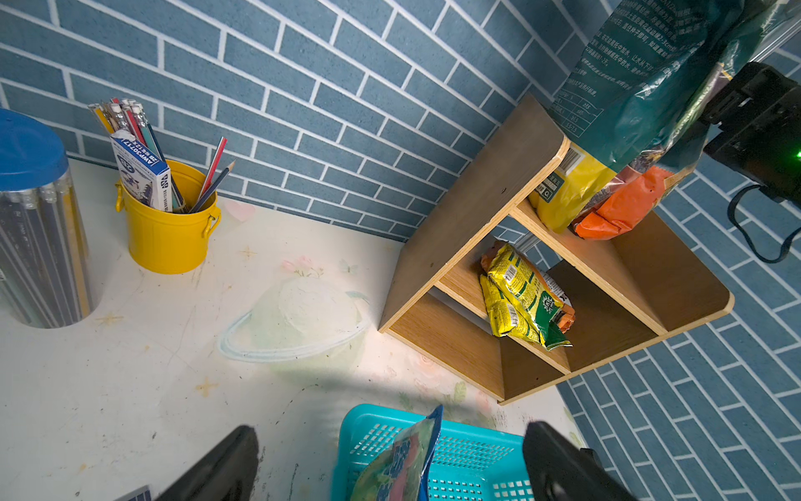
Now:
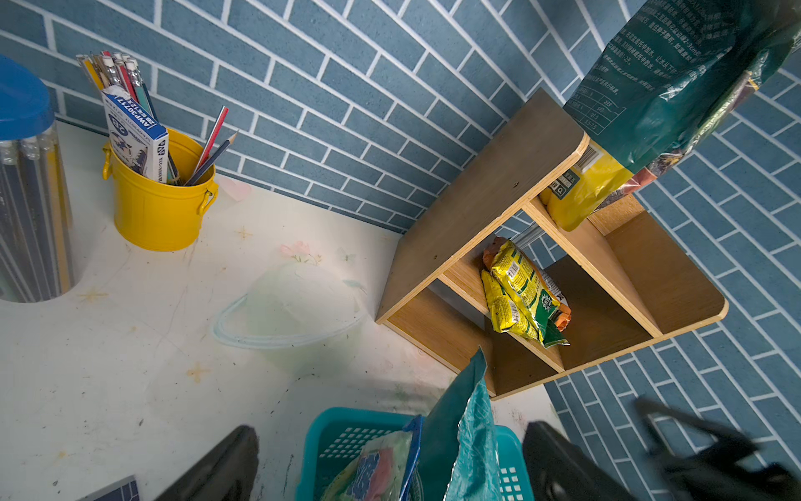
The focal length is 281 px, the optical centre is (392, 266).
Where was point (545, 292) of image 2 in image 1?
[546, 294]
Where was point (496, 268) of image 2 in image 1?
[492, 273]
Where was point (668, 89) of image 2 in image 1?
[643, 87]
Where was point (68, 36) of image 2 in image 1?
[84, 85]
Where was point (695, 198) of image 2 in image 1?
[702, 188]
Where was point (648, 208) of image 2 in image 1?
[655, 203]
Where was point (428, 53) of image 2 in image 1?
[414, 69]
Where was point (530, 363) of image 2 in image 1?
[536, 366]
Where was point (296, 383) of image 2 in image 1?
[300, 394]
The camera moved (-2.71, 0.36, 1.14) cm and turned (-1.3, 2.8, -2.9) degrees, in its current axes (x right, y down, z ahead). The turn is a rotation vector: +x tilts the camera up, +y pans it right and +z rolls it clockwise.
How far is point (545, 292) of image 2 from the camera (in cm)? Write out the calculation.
In image 1: (546, 294)
Lens distortion: small
With the camera's turn undone = (546, 294) rotated by (1.3, -2.8, 2.9) degrees = (527, 294)
Shift in x = 527 - 545 = -18 px
Pixels from centre = 527 - 392 = 135 px
Depth = (focal length * move right - pixels from centre * move ahead) / shift = (281 * (-2.71) - 135 * 1.14) / (-18) = (-761.51 - 153.9) / (-18) = -915.41 / (-18) = 50.9 cm
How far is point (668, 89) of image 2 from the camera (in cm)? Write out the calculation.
In image 1: (643, 87)
Lens distortion: small, but non-square pixels can throw off triangulation
Depth by eye: about 28.4 cm
